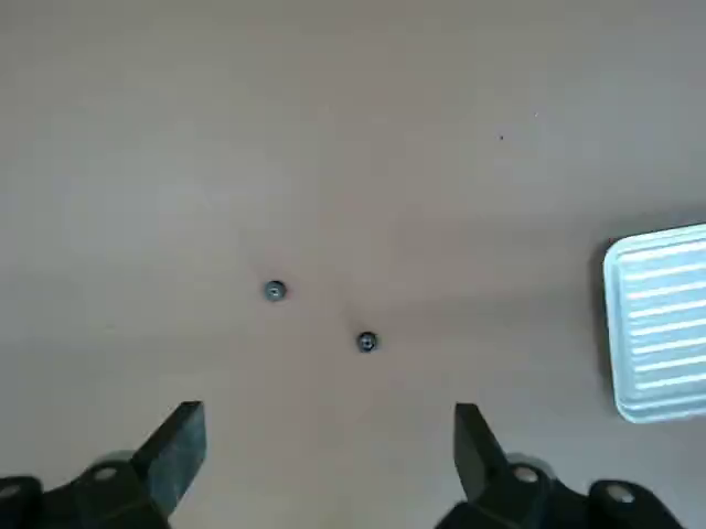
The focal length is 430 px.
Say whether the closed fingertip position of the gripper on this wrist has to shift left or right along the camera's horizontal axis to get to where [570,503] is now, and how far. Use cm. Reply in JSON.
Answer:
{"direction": "right", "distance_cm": 5.6}

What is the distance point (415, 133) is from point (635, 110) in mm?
216

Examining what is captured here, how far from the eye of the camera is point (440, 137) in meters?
0.420

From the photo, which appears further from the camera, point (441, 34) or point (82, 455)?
point (82, 455)

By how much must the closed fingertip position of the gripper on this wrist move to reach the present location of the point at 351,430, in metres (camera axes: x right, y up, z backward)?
(0.004, -0.123, -0.308)

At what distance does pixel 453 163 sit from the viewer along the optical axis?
0.423 metres

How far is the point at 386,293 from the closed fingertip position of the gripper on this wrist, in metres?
0.290

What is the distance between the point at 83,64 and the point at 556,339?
55.2 centimetres

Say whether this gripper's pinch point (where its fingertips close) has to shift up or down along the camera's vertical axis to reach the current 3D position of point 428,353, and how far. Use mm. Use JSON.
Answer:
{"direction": "down", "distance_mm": 36}

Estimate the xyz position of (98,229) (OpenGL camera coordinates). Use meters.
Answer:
(-0.264, 0.042, -0.437)

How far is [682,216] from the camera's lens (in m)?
0.428

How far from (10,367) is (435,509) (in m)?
0.491

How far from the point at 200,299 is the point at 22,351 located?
20.5 cm

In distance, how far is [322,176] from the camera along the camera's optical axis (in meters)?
0.427

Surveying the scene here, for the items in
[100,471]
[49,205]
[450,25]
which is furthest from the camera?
[49,205]

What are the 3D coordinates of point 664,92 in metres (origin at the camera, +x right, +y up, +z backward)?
(0.300, 0.173, -0.411)

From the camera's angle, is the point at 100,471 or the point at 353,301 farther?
the point at 353,301

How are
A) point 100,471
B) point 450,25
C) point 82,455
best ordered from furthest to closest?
point 82,455 > point 450,25 > point 100,471

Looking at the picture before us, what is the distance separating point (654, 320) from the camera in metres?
0.438

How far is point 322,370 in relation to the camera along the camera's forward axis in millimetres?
455

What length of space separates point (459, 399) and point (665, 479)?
24.8 centimetres

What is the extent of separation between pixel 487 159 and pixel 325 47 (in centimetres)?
19.0

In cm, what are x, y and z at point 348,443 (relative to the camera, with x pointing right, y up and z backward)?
(-0.7, -18.9, -46.6)

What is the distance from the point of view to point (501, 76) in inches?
16.17

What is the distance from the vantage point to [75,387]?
461mm

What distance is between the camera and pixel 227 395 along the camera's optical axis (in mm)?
460

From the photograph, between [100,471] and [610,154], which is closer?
[100,471]
